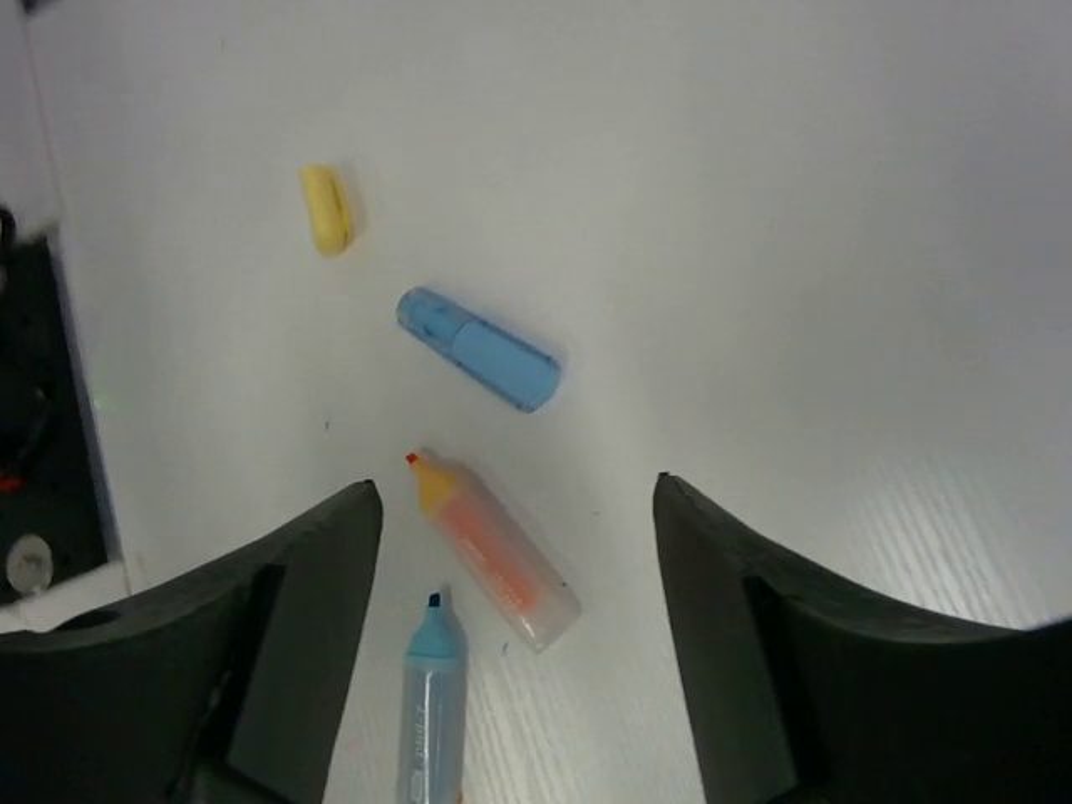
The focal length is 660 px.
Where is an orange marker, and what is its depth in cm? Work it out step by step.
Position in the image: (494, 553)
Edge pixels: (416, 453), (562, 633)
Apparent size = sqrt((562 - 416)^2 + (633 - 453)^2) = 232 px
Actual size: about 10.1 cm
Distance from the camera = focal length * actual size / apparent size = 660 * 10.1 / 232 = 28.7 cm
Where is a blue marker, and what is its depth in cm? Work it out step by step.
Position in the image: (427, 704)
Edge pixels: (403, 695), (465, 699)
Apparent size = sqrt((465 - 403)^2 + (699 - 695)^2) = 62 px
Actual size: about 2.6 cm
Distance from the camera = focal length * actual size / apparent size = 660 * 2.6 / 62 = 27.7 cm
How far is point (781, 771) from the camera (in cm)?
7.3
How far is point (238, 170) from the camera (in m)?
0.36
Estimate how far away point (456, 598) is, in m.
0.29
